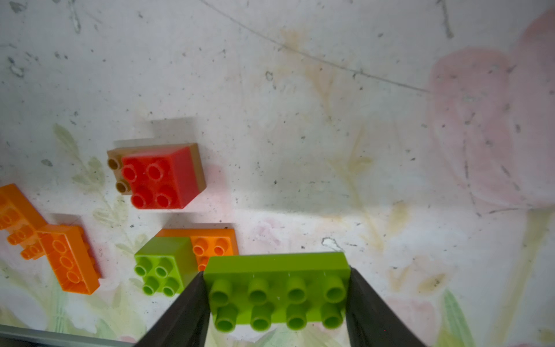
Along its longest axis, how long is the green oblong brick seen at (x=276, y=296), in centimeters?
6 cm
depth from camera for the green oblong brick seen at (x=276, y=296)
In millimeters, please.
86 mm
